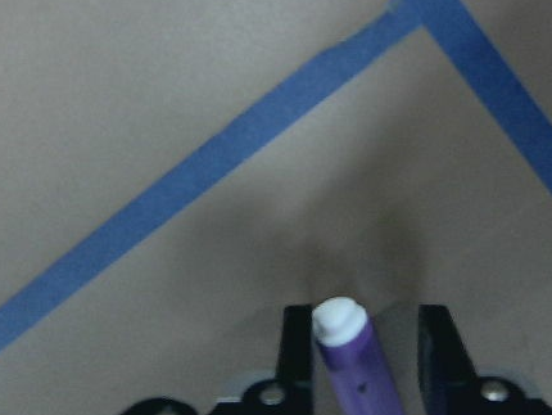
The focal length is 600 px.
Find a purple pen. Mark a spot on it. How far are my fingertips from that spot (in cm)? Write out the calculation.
Where the fingertips would meet: at (365, 342), depth ≈ 16.0 cm
Purple pen: at (343, 325), depth ≈ 15.2 cm
Forward = object depth - fingertip depth = 15.2 - 16.0 = -0.8 cm
Right of the fingertips ≈ -0.6 cm
Down from the fingertips ≈ -0.7 cm
Distance = sqrt(forward^2 + right^2 + down^2) = sqrt((-0.8)^2 + (-0.6)^2 + (-0.7)^2) = 1.2 cm
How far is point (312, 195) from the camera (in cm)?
15.3
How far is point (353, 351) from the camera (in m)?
0.15
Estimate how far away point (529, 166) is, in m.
0.15
